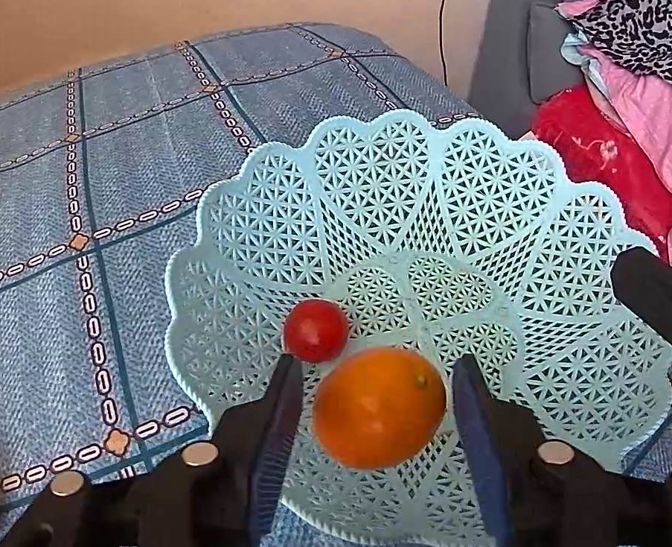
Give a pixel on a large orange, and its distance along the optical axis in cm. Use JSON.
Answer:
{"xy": [379, 419], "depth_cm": 11.0}

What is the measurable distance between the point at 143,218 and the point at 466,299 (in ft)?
0.637

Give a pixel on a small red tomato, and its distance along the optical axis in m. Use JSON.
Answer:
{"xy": [314, 329], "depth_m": 0.195}

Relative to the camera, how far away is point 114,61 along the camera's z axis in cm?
41.3

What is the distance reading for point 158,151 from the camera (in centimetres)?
30.3

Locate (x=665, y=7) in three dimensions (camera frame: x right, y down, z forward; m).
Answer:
(0.976, -0.798, 0.935)

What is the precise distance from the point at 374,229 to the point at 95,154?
0.712 feet

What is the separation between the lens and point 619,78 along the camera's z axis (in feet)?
3.324

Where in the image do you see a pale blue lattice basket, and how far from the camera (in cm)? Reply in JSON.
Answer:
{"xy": [454, 182], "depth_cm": 25.2}

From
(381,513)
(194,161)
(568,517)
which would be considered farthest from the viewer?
(194,161)

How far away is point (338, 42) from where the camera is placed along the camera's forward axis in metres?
0.422

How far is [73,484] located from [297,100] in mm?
321

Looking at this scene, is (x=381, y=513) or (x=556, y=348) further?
(x=556, y=348)

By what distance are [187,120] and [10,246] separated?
0.165 metres

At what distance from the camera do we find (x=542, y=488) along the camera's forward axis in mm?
71

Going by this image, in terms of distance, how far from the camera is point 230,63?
0.389 m

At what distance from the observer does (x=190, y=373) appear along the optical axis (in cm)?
15.0

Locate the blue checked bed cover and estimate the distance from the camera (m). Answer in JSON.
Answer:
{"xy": [7, 182], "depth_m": 0.280}

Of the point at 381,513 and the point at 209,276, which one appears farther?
the point at 209,276

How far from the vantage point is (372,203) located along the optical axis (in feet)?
0.834

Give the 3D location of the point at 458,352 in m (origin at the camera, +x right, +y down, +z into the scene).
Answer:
(0.058, 0.038, 0.210)
